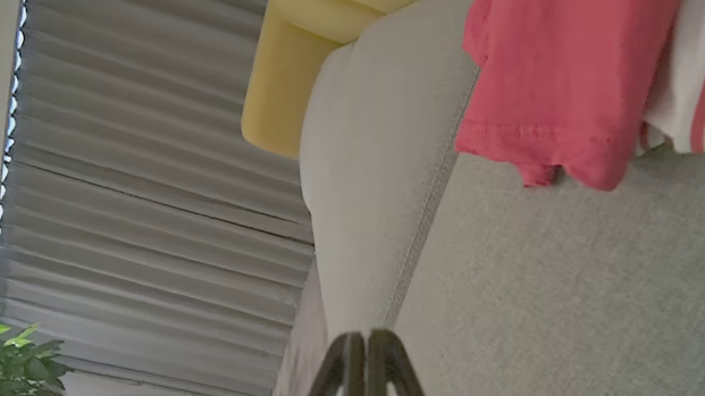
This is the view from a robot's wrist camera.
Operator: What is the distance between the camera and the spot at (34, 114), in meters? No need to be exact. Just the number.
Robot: 3.5
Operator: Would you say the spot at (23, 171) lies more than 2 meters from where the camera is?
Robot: Yes.
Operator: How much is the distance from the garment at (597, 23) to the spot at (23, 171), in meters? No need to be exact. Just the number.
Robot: 4.0
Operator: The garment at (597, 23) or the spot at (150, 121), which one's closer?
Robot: garment at (597, 23)
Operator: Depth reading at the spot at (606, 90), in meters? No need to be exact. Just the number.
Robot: 0.2
